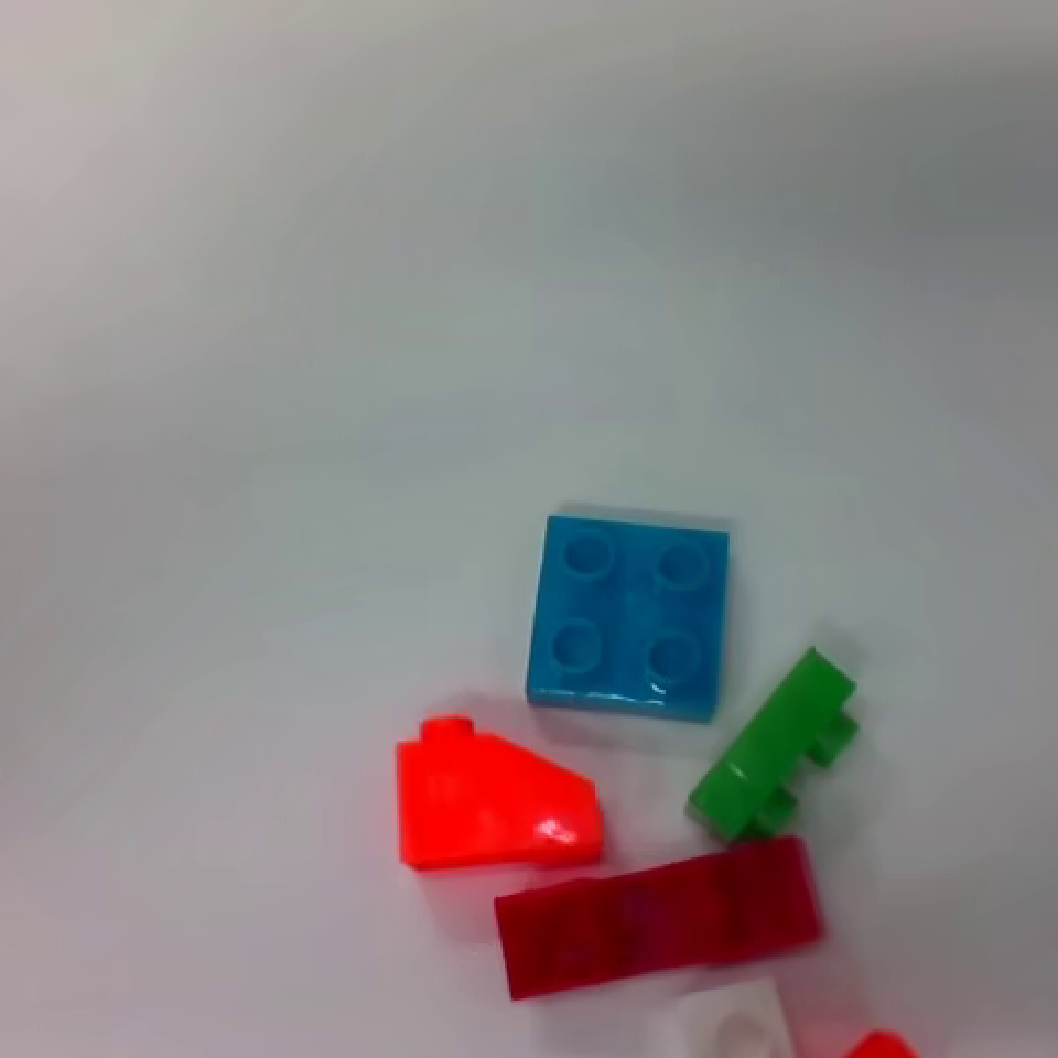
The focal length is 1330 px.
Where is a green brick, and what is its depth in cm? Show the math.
Location: (776, 743)
Endpoints: (716, 836), (846, 674)
Size in the image = √((846 - 716)² + (836 - 674)²) = 208 px
Physical size ≈ 3.2 cm
Distance = focal length · physical size / size in the image = 1330 · 3.2 / 208 = 20.5 cm
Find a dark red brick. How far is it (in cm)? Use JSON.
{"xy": [660, 913], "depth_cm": 20.3}
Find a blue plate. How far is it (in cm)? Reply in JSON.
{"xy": [633, 616], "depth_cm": 21.9}
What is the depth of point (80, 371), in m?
0.249
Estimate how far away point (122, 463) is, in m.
0.243
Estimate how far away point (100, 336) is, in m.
0.252
